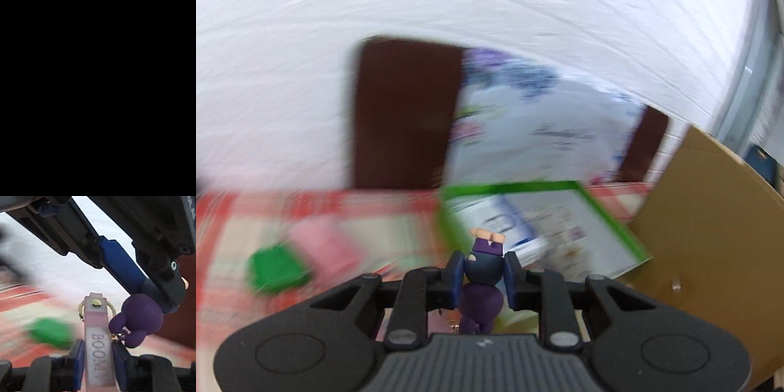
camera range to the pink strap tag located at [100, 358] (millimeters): 127
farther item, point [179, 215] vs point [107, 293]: point [107, 293]
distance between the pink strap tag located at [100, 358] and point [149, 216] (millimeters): 76
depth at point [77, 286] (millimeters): 569
